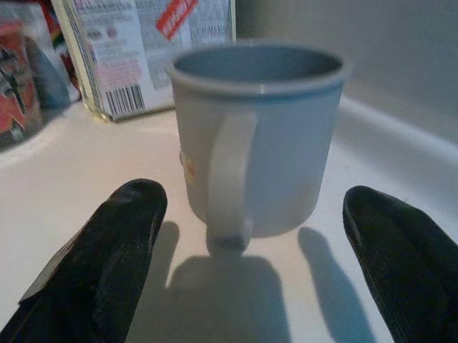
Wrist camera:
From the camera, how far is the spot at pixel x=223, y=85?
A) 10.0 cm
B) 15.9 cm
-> A
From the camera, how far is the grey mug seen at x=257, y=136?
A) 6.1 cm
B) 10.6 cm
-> B
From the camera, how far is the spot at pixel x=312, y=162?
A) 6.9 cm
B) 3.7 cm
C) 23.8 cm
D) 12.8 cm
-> D
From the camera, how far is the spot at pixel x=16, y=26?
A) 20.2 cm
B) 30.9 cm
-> A
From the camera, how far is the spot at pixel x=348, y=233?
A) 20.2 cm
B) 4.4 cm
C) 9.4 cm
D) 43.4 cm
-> C
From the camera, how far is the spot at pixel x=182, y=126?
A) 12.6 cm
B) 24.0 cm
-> A
